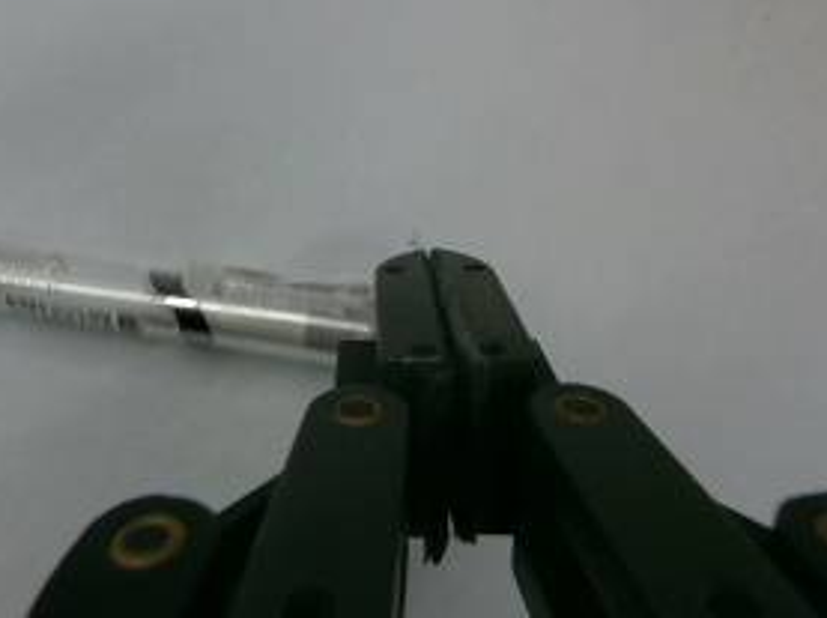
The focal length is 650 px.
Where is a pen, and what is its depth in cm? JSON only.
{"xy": [234, 309], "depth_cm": 11.4}
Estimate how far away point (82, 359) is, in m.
0.116
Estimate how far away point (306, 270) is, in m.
0.124
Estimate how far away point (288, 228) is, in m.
0.126
